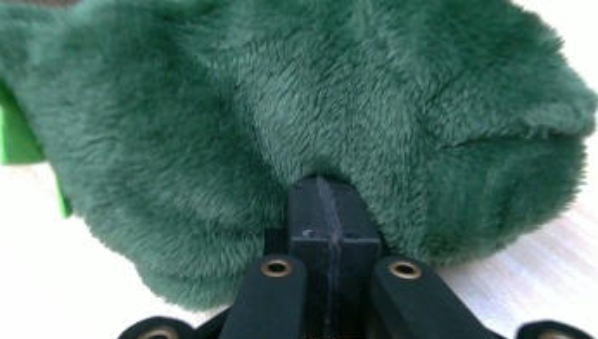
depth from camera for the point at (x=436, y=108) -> It's 8.2cm away.
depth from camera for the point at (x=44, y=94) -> It's 8.0cm away.
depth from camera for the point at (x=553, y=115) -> It's 7.7cm away.
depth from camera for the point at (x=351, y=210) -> It's 8.3cm away.
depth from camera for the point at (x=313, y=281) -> It's 7.5cm away.
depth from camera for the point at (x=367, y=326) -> It's 7.5cm away.
